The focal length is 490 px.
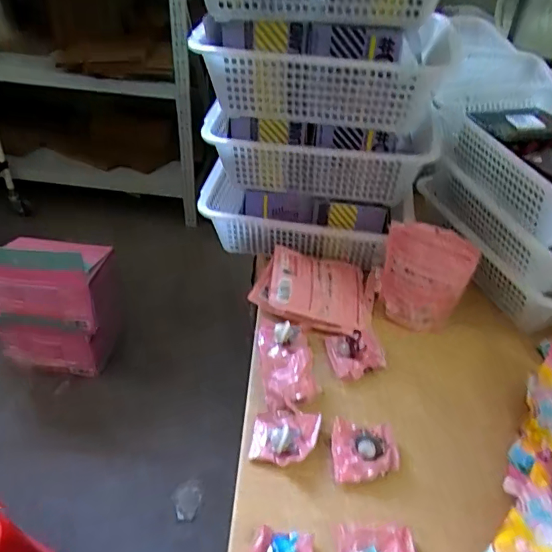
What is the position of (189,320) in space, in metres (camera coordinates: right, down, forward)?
(-0.343, 0.178, 1.971)

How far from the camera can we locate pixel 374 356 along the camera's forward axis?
70.0 centimetres

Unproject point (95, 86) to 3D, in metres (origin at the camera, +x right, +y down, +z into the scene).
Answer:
(-0.664, -0.696, 1.818)

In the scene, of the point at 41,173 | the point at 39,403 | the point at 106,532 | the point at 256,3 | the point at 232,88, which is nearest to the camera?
the point at 256,3

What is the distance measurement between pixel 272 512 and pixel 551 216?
0.511 m

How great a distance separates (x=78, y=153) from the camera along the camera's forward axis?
7.534ft

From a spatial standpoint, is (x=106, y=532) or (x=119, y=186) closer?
(x=106, y=532)

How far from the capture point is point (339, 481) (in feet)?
1.863

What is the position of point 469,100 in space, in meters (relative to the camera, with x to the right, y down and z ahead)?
(0.342, -0.312, 0.876)

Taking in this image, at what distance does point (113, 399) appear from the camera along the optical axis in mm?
1465

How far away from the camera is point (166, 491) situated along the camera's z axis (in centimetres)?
129.2

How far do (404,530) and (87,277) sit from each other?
3.431ft

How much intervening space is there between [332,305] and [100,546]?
3.016ft

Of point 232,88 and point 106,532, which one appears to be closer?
point 232,88

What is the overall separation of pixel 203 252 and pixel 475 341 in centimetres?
127.3

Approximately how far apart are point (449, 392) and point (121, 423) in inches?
40.71

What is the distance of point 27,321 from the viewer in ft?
4.590

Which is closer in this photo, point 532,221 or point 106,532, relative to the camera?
point 532,221

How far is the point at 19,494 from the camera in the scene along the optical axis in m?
1.303

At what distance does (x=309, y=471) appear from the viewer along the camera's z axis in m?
0.578

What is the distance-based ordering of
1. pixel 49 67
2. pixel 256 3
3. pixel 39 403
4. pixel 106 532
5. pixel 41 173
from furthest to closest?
pixel 41 173, pixel 49 67, pixel 39 403, pixel 106 532, pixel 256 3

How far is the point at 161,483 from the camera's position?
1.307m

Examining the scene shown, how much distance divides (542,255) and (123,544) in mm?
1133
